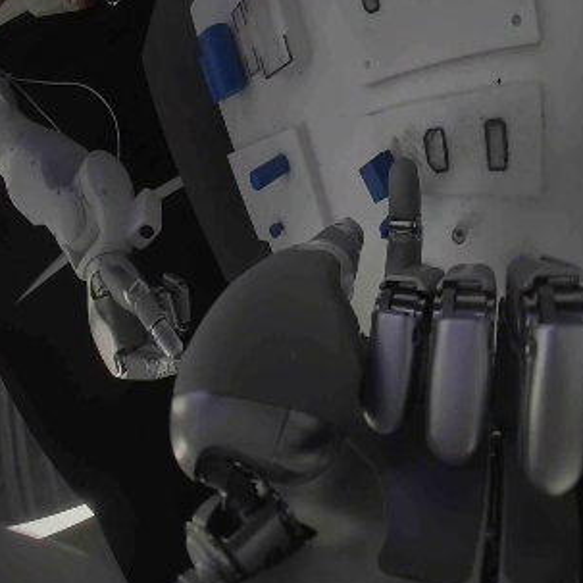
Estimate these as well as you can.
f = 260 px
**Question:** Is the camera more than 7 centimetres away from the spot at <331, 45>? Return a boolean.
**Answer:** true

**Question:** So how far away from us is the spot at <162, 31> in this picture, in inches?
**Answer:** About 13.6 inches.

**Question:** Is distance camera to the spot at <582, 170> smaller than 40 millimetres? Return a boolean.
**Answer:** false

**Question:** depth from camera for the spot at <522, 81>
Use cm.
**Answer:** About 7.3 centimetres from the camera.

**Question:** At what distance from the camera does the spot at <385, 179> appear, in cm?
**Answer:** Around 14.1 centimetres.

